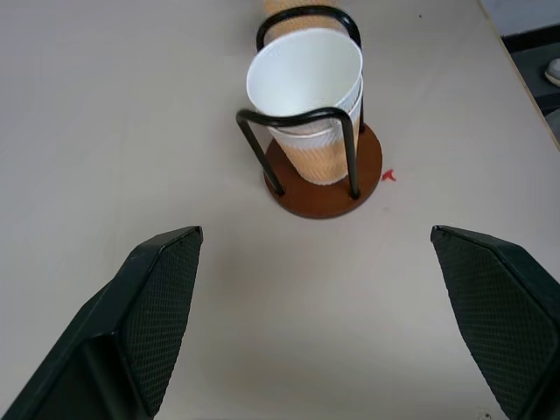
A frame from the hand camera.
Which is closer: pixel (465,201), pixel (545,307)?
Pixel (545,307)
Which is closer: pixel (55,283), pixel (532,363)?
Pixel (532,363)
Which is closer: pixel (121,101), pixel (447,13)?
Pixel (447,13)
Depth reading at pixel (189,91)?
About 37.5 centimeters
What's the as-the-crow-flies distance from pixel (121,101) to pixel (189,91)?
About 8.7 centimeters
